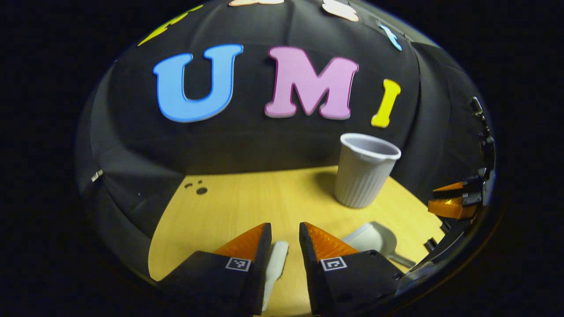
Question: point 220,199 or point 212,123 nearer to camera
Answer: point 212,123

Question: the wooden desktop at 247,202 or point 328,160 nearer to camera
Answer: the wooden desktop at 247,202

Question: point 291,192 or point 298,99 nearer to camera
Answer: point 298,99

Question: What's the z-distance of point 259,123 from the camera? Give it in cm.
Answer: 43.1 cm

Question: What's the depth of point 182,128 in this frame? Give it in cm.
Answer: 38.7 cm

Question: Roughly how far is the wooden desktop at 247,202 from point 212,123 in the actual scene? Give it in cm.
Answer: 32.4 cm

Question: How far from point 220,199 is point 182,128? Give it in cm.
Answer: 32.2 cm

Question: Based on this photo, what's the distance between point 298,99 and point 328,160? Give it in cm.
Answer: 32.2 cm

